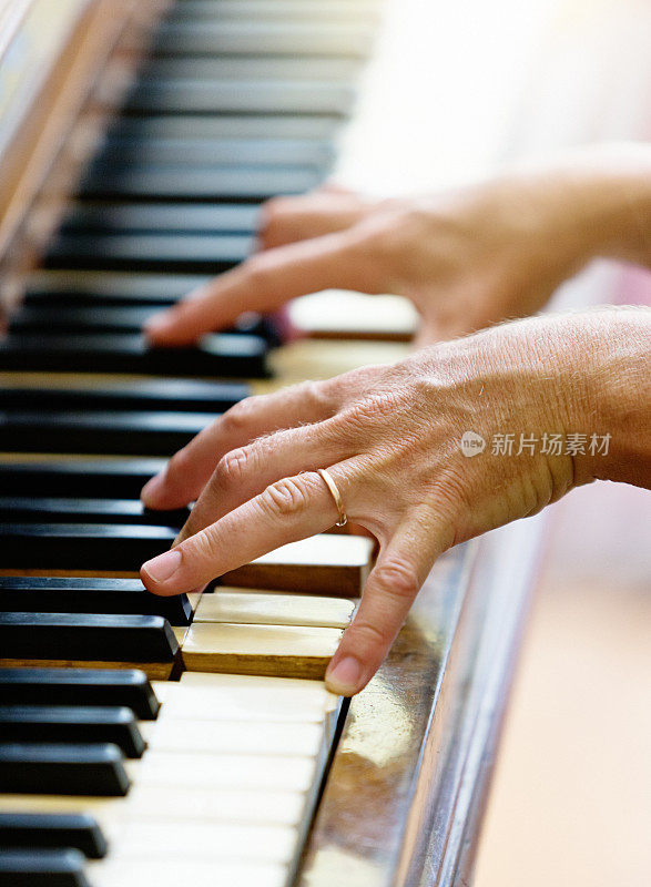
Input: Find the distance between the worn ivory key at (260, 649) and the camera. Reply in plain English.
Output: The z-distance from the camera to the worn ivory key at (260, 649) is 17.4 inches.
Input: What depth would a depth sensor at the camera report for the ring on finger at (335, 496)? Reply in plain English.
Output: In this image, the depth of the ring on finger at (335, 496) is roughly 17.8 inches.
Input: What's the z-distance of the white piano key at (223, 772) from the camera? Reply in plain English.
Output: From where the picture was taken, the white piano key at (223, 772) is about 16.2 inches away.
Input: What's the distance between the white piano key at (223, 772) and the worn ivory key at (260, 649)? Reply in plain English.
Output: The vector from the white piano key at (223, 772) to the worn ivory key at (260, 649) has a length of 1.6 inches.
Input: Find the depth of the black piano key at (120, 320). Reply in plain English.
Output: Relative to the camera, the black piano key at (120, 320) sits at a depth of 23.2 inches.
Input: Estimate the camera's range to the spot at pixel (156, 6). Reply in plain English.
Output: The depth of the spot at pixel (156, 6) is 28.7 inches.
Input: How far is the spot at pixel (91, 367) from where the picture was taken? Reply in plain English.
Output: Seen from the camera, the spot at pixel (91, 367) lies at a depth of 22.4 inches.
